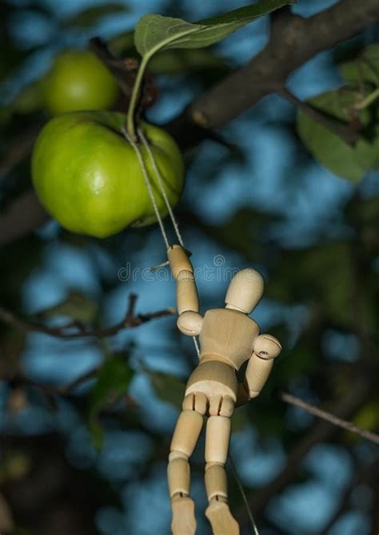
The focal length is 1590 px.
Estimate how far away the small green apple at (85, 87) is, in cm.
108.8
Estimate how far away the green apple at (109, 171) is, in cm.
79.0
